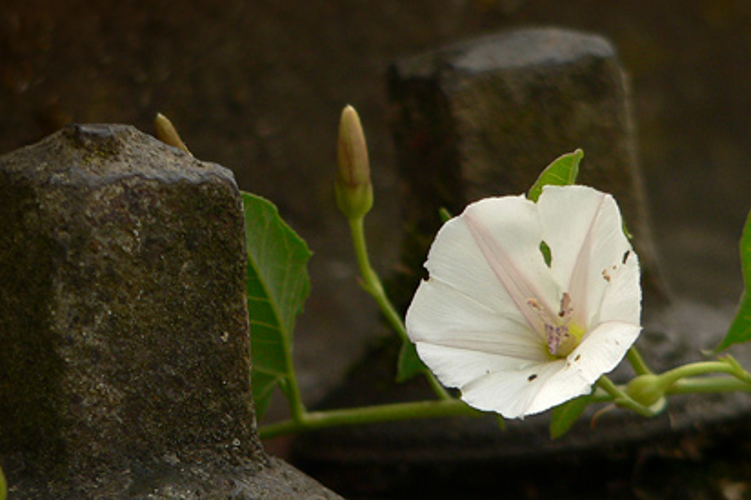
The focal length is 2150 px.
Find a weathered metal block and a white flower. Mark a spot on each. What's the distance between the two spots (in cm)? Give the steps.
Weathered metal block: pixel (122, 415), depth ≈ 20.3 cm
White flower: pixel (528, 299), depth ≈ 20.6 cm
Gap across the image ≈ 4.0 cm
Depth gap = 20.6 - 20.3 = 0.3 cm
Straight-line distance = √(gap across the image² + depth gap²) = √(4.0² + 0.3²) = 4.0 cm
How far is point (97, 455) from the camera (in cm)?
20.3
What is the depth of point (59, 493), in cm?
20.1
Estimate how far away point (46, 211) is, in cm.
20.0
